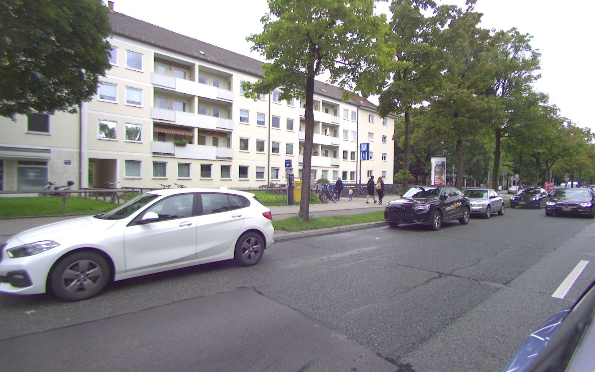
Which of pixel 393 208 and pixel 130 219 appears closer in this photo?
pixel 130 219

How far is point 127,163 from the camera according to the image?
84.6 ft

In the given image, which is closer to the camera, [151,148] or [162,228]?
[162,228]

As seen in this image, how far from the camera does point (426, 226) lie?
37.0 ft

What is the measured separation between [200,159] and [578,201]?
27430mm

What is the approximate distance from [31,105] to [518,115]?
2832 cm

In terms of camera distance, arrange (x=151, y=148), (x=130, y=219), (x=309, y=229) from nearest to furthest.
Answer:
(x=130, y=219) → (x=309, y=229) → (x=151, y=148)

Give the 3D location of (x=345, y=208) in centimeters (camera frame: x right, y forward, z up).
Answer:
(270, 1594, -128)

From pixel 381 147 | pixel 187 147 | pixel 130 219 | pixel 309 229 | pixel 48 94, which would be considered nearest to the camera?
pixel 130 219

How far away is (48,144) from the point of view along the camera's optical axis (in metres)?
22.0

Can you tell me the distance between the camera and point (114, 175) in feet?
83.7

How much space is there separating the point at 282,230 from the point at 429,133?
45.4ft

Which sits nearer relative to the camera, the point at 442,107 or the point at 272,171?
the point at 442,107

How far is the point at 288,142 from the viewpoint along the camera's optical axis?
3747cm

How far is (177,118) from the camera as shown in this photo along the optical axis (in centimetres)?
2815

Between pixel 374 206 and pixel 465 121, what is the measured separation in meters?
7.77

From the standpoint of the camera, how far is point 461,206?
11.9 metres

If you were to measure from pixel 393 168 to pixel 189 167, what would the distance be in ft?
121

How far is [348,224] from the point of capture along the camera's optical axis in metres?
10.8

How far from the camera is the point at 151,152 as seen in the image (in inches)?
1052

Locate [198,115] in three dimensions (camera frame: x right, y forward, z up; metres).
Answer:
(-9.11, 29.50, 6.21)

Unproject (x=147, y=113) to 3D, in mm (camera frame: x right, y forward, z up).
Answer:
(-12616, 26467, 5716)

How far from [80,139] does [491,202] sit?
27275mm
